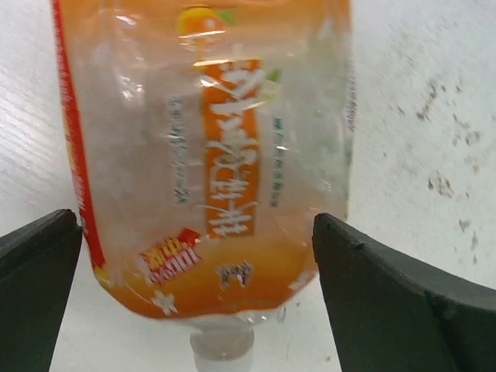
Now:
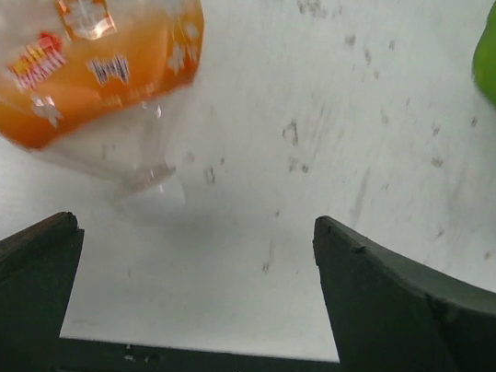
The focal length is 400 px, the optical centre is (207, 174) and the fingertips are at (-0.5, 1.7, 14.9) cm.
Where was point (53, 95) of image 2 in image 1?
[176, 292]
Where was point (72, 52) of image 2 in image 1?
[206, 252]
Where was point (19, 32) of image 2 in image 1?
[164, 230]
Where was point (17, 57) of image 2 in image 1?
[154, 250]
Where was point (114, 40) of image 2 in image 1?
[248, 247]
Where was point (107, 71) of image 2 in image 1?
[232, 277]
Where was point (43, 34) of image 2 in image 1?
[186, 234]
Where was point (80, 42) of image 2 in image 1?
[217, 243]
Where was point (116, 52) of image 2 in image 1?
[247, 261]
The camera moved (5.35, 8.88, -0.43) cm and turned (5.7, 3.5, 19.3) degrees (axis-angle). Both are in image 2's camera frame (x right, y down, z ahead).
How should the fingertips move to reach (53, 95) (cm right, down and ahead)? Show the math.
In image 1: (176, 292)
Lens distortion: small
Corrected for the turn = (176, 292) rotated by (-5.7, -3.5, -19.3) degrees = (199, 345)
Disparity in y = 345 − 95 = 250 px
Pixels from centre = 345 − 174 = 171 px
Depth = (focal length × move down − pixels from centre × move ahead) ÷ disparity = (400 × 8.88 − 171 × (-0.43)) ÷ 250 = (3552 − (-73.53)) ÷ 250 = 3625.53 ÷ 250 = 14.5 cm
Right of the camera = (x − centre x) × depth ÷ focal length = (53 − 207) × 14.5 ÷ 400 = -5.6 cm
Down from the camera = (y − centre y) × depth ÷ focal length = (95 − 174) × 14.5 ÷ 400 = -2.9 cm
From the fingertips = (right, down, depth) − fingertips = (-5.6, -2.9, 14.5) − (-0.5, 1.7, 14.9) = (-5.1, -4.6, -0.4) cm
Between the fingers? no
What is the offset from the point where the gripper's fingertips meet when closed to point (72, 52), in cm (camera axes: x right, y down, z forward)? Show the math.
In image 1: (206, 252)
Lens distortion: small
Corrected for the turn = (206, 252) rotated by (-5.7, -3.5, -19.3) degrees = (215, 293)
Disparity in y = 293 − 52 = 241 px
Pixels from centre = 293 − 174 = 119 px
Depth = (focal length × move down − pixels from centre × move ahead) ÷ disparity = (400 × 8.88 − 119 × (-0.43)) ÷ 241 = (3552 − (-51.17)) ÷ 241 = 3603.17 ÷ 241 = 15.0 cm
Right of the camera = (x − centre x) × depth ÷ focal length = (72 − 207) × 15.0 ÷ 400 = -5.1 cm
Down from the camera = (y − centre y) × depth ÷ focal length = (52 − 174) × 15.0 ÷ 400 = -4.6 cm
From the fingertips = (right, down, depth) − fingertips = (-5.1, -4.6, 15.0) − (-0.5, 1.7, 14.9) = (-4.6, -6.3, 0.1) cm
Between the fingers? no
